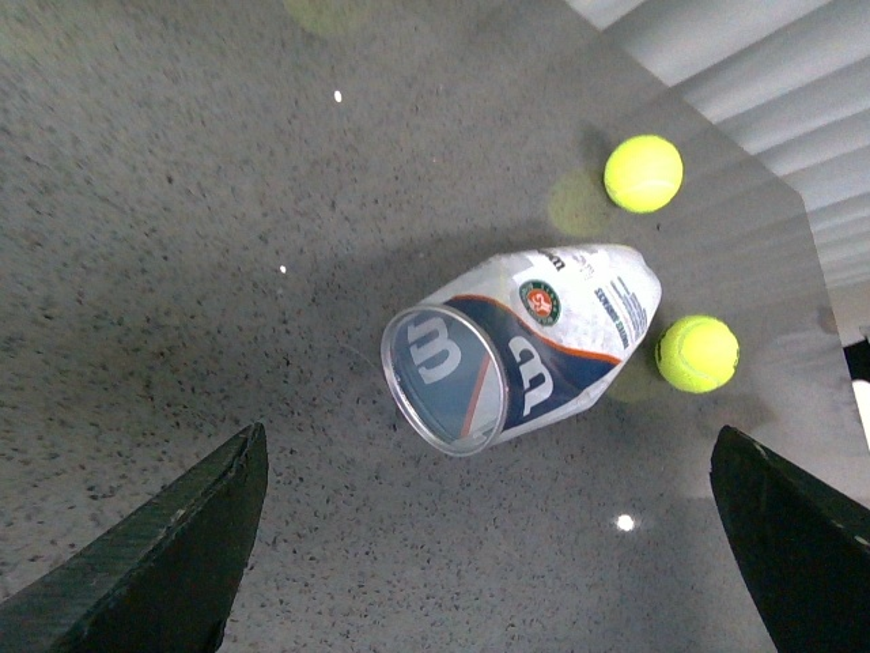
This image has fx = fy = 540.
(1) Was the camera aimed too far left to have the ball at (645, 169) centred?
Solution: Yes
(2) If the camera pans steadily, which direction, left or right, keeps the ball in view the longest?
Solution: Right
